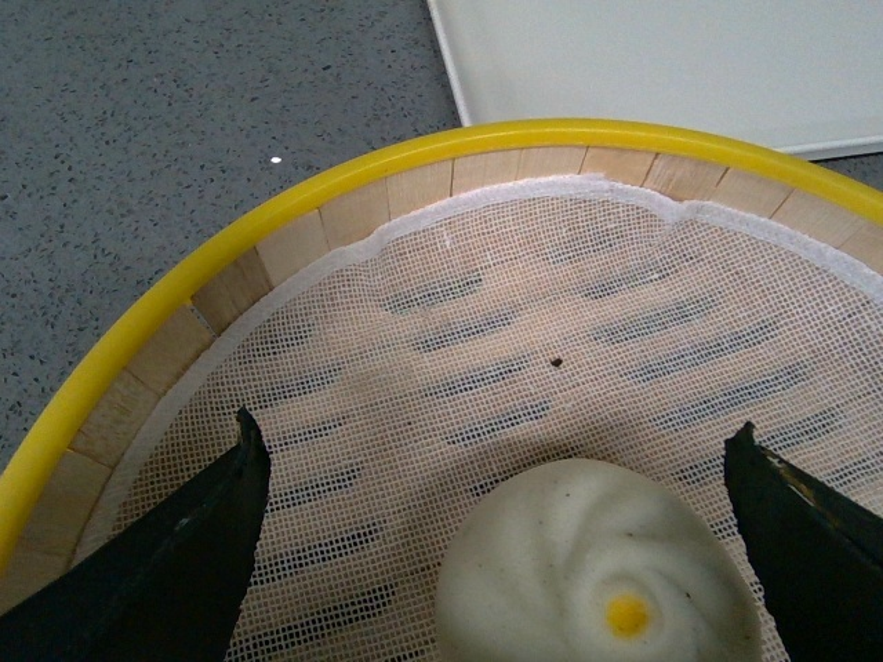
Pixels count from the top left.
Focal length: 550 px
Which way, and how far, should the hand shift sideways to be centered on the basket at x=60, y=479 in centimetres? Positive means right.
-7.5

